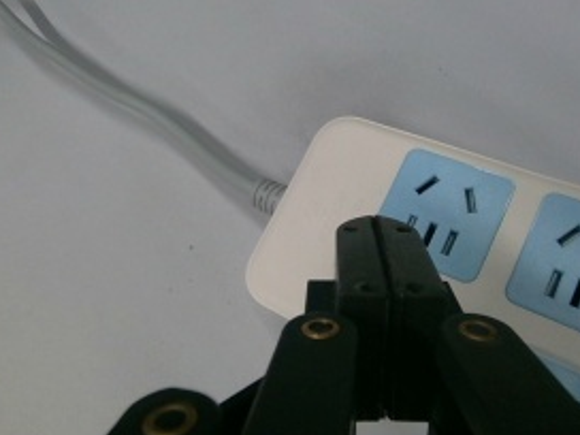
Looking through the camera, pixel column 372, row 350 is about 7.7 cm away.
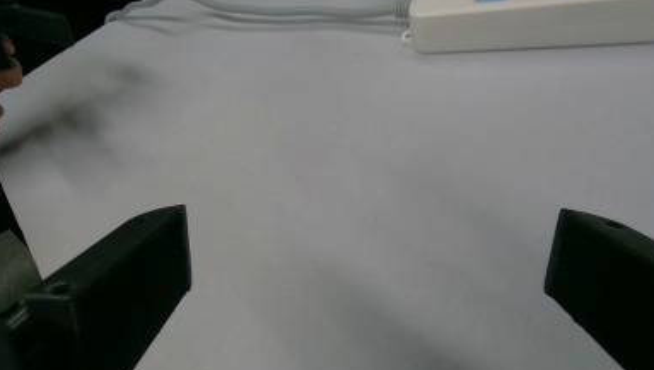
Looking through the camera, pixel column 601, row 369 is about 12.0 cm away.
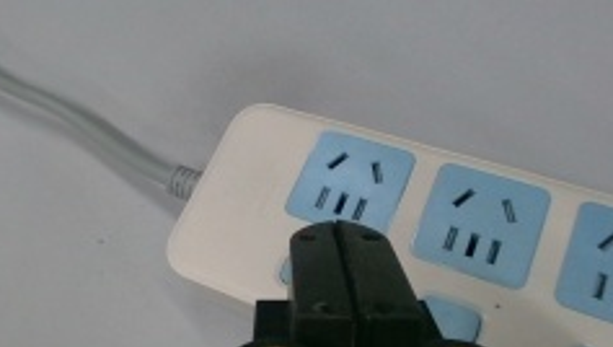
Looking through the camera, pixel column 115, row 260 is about 21.0 cm away.
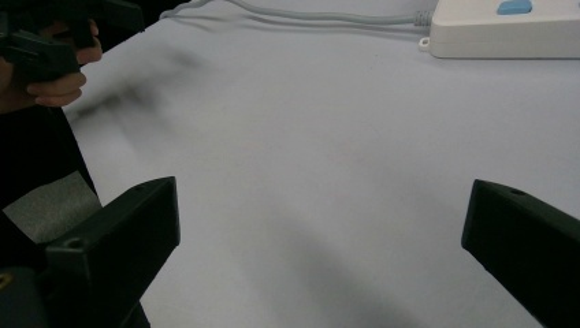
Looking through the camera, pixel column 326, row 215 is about 17.6 cm away.
